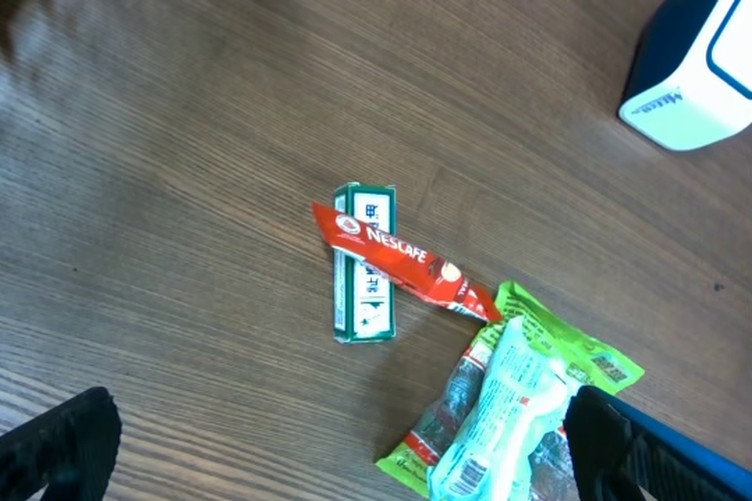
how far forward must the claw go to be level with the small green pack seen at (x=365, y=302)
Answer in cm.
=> 16.0 centimeters
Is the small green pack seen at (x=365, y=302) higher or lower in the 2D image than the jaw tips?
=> higher
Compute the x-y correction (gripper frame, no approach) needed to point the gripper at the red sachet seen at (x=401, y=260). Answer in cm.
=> 3.5 centimeters right, 5.5 centimeters down
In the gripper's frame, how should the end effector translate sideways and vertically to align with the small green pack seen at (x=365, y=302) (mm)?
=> 12 millimeters right, 75 millimeters down
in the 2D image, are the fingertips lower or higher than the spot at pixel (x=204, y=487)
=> higher
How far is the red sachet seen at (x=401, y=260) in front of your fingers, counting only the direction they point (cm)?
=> 17.6 centimeters
